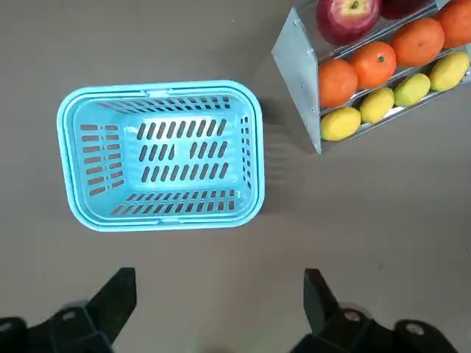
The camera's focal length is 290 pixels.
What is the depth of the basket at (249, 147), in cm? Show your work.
Physical span: about 32.0 cm
Opposite edges: (61, 160), (263, 152)
Apparent span = sqrt((263 - 61)^2 + (160 - 152)^2) = 202 px
Distance = focal length * physical span / apparent span = 290 * 32.0 / 202 = 45.9 cm
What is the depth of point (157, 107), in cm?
55.1
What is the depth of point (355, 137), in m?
0.619
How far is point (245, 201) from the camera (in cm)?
50.2
